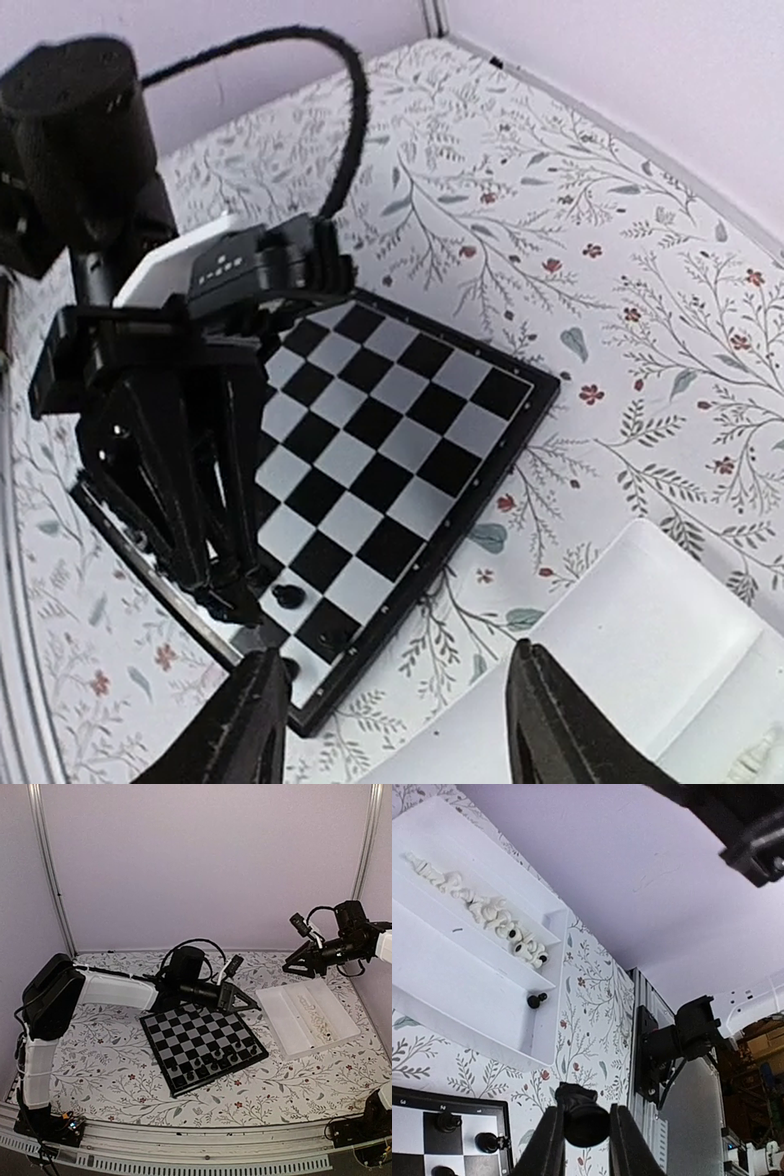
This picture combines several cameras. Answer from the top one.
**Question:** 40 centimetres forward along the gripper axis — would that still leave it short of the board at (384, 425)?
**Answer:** No

